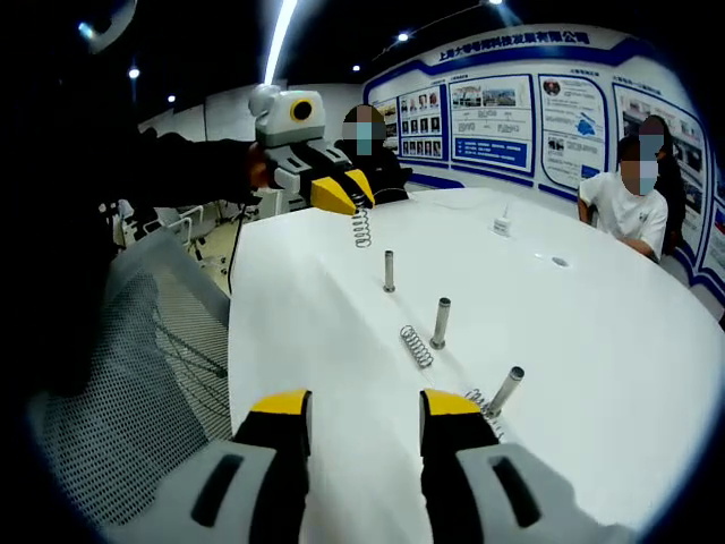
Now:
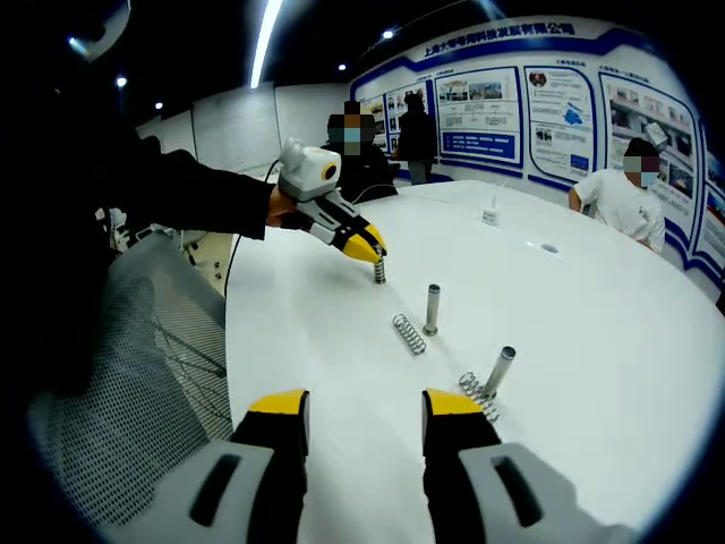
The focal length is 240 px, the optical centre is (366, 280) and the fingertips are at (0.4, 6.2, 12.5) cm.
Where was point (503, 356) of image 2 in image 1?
[511, 376]
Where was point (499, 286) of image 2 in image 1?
[507, 299]
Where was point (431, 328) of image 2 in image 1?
[438, 340]
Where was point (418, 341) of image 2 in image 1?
[425, 354]
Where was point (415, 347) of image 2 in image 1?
[422, 360]
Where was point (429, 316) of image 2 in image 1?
[438, 329]
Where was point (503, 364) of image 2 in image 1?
[511, 384]
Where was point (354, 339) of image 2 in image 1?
[359, 348]
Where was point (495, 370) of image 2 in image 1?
[502, 389]
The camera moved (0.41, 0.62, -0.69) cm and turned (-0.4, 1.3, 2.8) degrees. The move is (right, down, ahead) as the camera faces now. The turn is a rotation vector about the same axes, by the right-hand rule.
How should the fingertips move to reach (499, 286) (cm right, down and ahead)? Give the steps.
Same point in image 1: (507, 299)
Lens distortion: too large to triangulate
Estimated depth: about 30.9 cm
Right of the camera: about 19.2 cm
Down from the camera: about 0.9 cm
Offset = (right, down, depth) - fingertips = (19.2, 0.9, 30.9) - (0.4, 6.2, 12.5) = (18.8, -5.3, 18.4) cm
Would closing now pinch that exact spot? no
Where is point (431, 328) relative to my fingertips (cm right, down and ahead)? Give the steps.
Same point in image 1: (438, 340)
Lens distortion: small
With the camera's turn undone = (438, 340) rotated by (0.4, -1.3, -2.8) degrees = (435, 334)
Shift in y = 334 - 328 = 6 px, too small to triangulate
Estimated depth: about 24.3 cm
Right of the camera: about 6.8 cm
Down from the camera: about 5.1 cm
Offset = (right, down, depth) - fingertips = (6.8, 5.1, 24.3) - (0.4, 6.2, 12.5) = (6.4, -1.1, 11.8) cm
Would closing now pinch that exact spot? no
